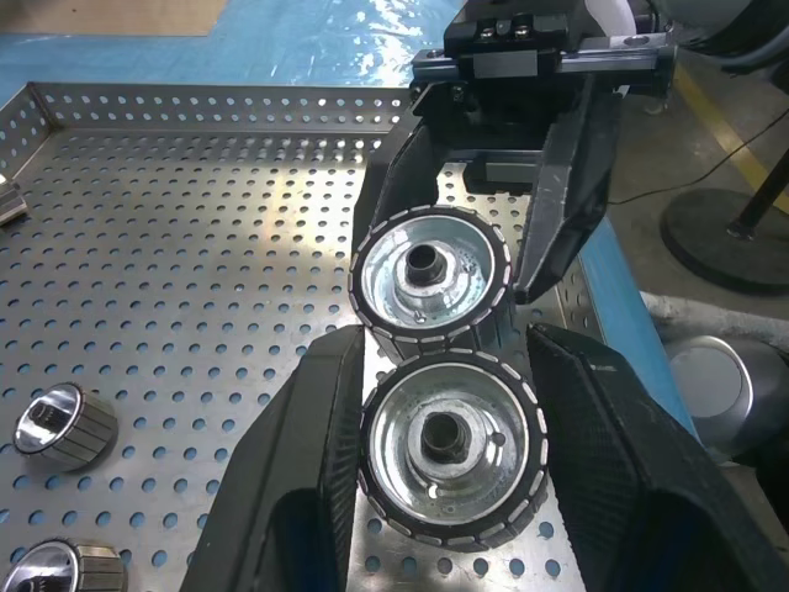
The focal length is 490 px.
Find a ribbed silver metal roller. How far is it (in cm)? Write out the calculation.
Pixel: (432, 270)
Edges: (349, 290), (510, 273)
Size in pixels = √((510 - 349)² + (290 - 273)²) = 162 px
Real size ≈ 3.9 cm
Distance from the camera = focal length · real size / size in pixels = 490 · 3.9 / 162 = 11.8 cm
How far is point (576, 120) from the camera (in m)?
0.14
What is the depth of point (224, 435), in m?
0.23
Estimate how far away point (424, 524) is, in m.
0.09
